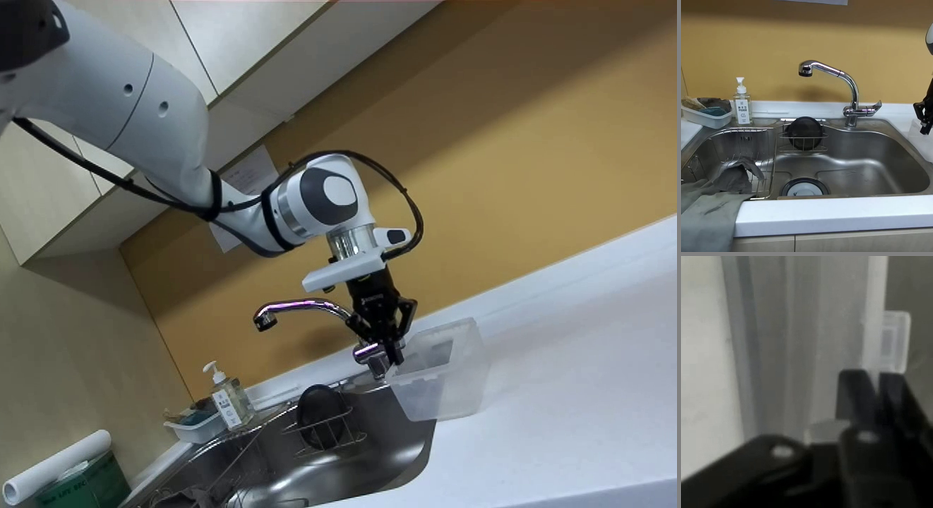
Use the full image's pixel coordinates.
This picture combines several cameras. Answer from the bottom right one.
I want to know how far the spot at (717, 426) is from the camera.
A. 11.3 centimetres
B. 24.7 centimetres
B.
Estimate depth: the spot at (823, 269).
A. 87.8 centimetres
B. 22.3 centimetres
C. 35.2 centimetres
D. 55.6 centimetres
B.
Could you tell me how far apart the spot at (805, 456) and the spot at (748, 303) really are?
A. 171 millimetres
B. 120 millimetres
B.
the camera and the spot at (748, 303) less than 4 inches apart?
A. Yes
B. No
B.
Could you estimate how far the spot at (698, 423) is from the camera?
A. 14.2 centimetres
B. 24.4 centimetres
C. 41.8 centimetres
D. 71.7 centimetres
B.
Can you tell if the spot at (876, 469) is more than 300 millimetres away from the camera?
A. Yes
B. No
B.
